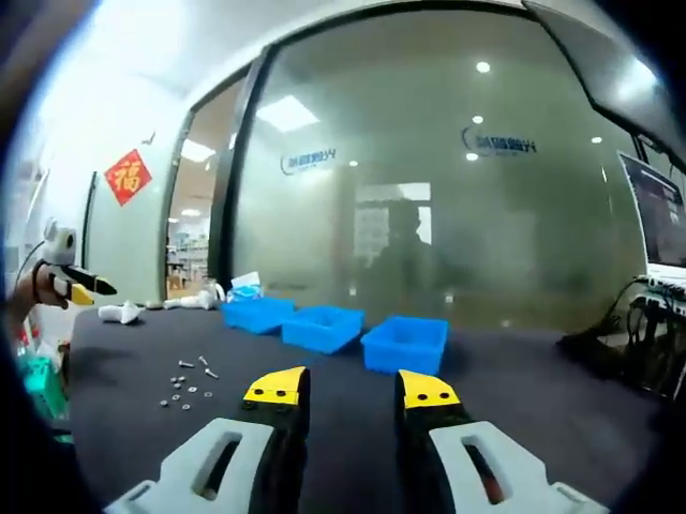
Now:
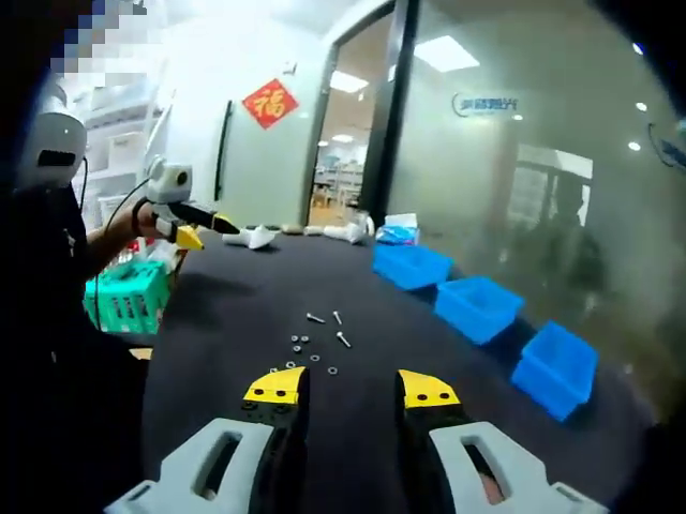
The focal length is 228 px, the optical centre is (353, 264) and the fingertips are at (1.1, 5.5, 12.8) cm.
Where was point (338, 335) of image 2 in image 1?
[206, 371]
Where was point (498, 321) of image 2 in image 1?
[345, 331]
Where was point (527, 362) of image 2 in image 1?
[373, 347]
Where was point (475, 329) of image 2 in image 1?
[323, 342]
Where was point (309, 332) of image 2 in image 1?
[183, 374]
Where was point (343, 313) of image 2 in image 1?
[207, 356]
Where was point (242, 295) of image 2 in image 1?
[125, 359]
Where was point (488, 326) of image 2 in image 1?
[335, 336]
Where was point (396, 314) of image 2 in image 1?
[253, 349]
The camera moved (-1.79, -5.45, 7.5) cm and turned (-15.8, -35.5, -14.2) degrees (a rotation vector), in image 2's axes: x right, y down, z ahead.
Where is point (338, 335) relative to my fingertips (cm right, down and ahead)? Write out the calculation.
Match in image 1: (206, 371)
Lens distortion: too large to triangulate
Depth by eye ~ 27.3 cm
Right of the camera ~ -1.9 cm
Down from the camera ~ 8.8 cm
From the fingertips = (right, down, depth) - fingertips = (-1.9, 8.8, 27.3) - (1.1, 5.5, 12.8) = (-3.0, 3.3, 14.5) cm
Between the fingers? no
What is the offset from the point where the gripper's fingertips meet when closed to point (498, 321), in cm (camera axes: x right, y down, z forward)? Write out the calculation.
Match in image 1: (345, 331)
Lens distortion: too large to triangulate
Depth by eye ~ 27.5 cm
Right of the camera ~ 21.2 cm
Down from the camera ~ 8.4 cm
From the fingertips = (right, down, depth) - fingertips = (21.2, 8.4, 27.5) - (1.1, 5.5, 12.8) = (20.1, 2.9, 14.7) cm
Between the fingers? no
